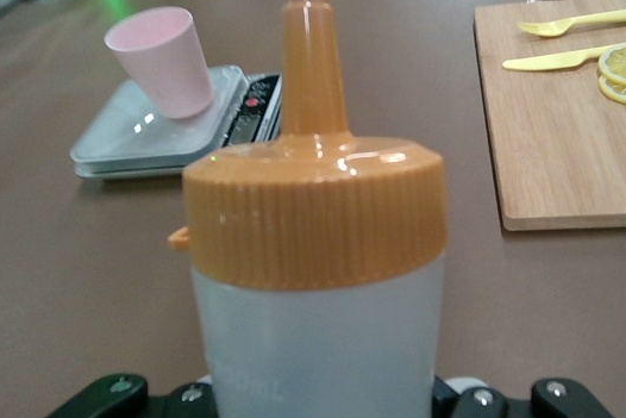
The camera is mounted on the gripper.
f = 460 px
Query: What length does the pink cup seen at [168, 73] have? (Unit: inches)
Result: Probably 4.0 in.
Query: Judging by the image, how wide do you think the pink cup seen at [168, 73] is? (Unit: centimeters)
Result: Probably around 6.5 cm.
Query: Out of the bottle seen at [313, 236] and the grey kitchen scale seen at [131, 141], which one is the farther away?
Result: The grey kitchen scale is further.
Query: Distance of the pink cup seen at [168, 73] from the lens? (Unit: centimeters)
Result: Its depth is about 40.2 cm.
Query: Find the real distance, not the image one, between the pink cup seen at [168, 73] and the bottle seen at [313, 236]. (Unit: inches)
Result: Roughly 15.4 in.
